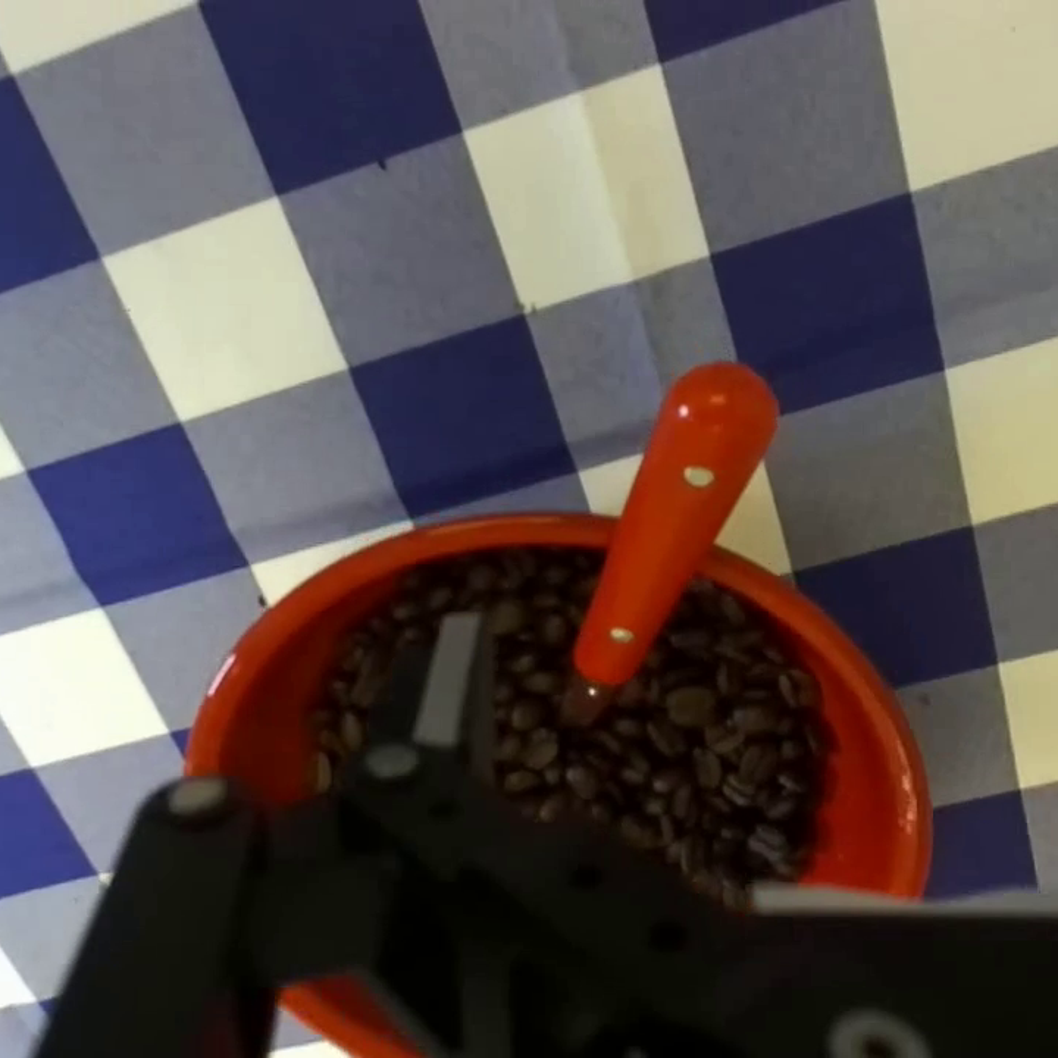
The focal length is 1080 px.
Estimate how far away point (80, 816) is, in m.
0.32
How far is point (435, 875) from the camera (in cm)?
10.2
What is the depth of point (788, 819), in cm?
27.0
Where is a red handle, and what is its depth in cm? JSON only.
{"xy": [675, 523], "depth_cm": 18.0}
